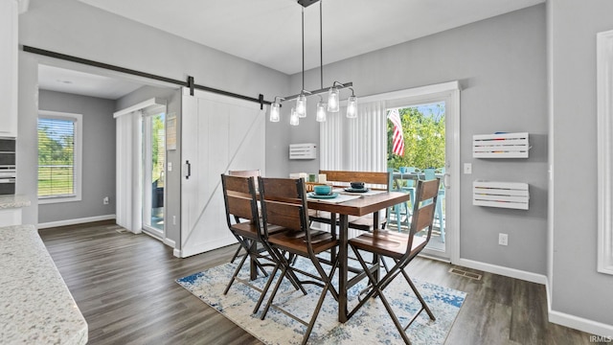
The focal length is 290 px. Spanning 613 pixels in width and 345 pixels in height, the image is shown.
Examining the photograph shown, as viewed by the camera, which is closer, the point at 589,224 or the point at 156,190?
the point at 589,224

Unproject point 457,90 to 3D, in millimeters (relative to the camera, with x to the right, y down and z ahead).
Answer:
(1620, -879, 3100)

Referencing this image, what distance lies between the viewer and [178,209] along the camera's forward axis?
11.7 ft

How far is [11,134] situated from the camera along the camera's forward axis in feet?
7.10

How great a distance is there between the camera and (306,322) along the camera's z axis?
2.04 meters

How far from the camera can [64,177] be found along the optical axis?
5.30 metres

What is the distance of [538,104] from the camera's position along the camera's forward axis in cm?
268

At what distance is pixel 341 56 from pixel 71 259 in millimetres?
4190

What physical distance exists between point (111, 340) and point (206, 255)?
5.48 feet

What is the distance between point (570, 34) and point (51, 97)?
23.0 feet

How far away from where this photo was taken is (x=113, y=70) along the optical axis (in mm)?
2855

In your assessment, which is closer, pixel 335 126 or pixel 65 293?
pixel 65 293

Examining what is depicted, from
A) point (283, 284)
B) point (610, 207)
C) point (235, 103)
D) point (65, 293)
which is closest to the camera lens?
point (65, 293)

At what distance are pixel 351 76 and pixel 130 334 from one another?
3658mm

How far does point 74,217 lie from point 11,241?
5.60 m

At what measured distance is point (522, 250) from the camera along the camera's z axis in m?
2.80

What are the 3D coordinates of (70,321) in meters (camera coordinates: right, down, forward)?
(-0.37, 0.23, 0.45)

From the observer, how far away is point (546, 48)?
2617 millimetres

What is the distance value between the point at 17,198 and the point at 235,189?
1595mm

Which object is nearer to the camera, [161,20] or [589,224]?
[589,224]

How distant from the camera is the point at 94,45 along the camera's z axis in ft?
9.03

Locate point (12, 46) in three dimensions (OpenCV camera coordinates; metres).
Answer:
(-2.18, -0.94, 2.15)

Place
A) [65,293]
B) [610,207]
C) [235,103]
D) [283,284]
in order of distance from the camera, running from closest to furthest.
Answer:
[65,293] → [610,207] → [283,284] → [235,103]
